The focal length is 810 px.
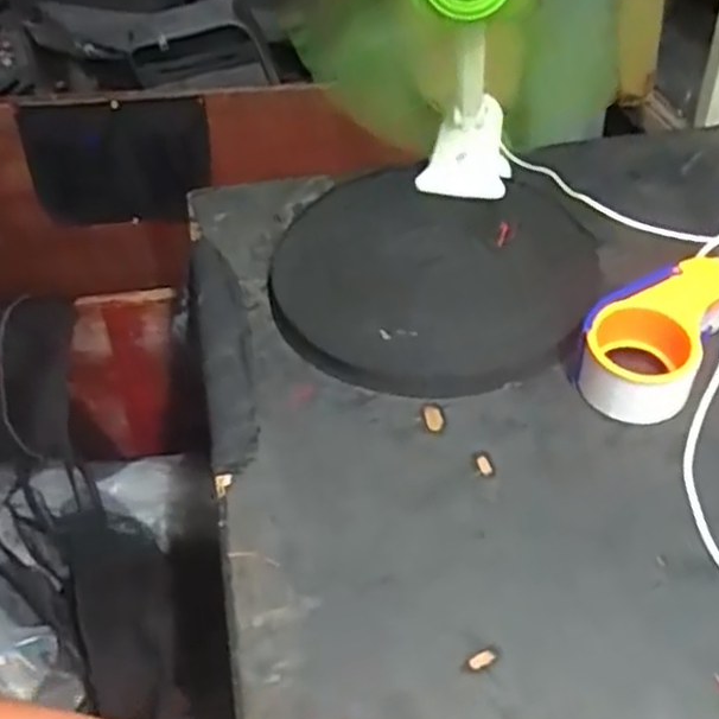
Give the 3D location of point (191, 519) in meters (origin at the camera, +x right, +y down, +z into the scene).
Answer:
(-0.201, 0.191, 0.993)

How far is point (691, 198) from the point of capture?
31.87 inches

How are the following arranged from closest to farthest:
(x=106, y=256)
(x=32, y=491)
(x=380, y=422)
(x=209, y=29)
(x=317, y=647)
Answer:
(x=317, y=647) < (x=380, y=422) < (x=32, y=491) < (x=209, y=29) < (x=106, y=256)

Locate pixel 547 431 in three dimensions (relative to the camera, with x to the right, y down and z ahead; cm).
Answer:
(13.6, 5.2, 58.3)

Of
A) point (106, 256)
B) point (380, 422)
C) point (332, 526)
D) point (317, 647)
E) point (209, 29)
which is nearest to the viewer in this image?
point (317, 647)

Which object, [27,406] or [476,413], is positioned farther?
[27,406]

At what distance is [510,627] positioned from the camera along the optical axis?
472 mm

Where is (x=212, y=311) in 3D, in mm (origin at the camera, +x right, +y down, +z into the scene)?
(-129, -43, 727)

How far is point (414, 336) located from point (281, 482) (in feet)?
0.535

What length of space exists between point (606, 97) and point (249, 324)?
37.79 inches

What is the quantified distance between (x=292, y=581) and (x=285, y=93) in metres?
1.089

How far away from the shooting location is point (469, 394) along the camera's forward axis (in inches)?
24.56

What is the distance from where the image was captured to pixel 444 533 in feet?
1.687

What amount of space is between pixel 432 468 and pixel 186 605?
473 millimetres

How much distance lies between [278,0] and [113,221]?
0.537 metres

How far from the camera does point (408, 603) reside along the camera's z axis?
1.592ft

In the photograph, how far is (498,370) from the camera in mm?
628

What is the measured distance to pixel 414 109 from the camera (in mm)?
1421

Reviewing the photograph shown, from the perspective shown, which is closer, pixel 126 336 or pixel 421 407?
pixel 421 407

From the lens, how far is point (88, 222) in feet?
5.260

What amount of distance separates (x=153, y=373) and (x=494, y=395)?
0.581 metres

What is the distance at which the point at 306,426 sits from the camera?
1.969ft
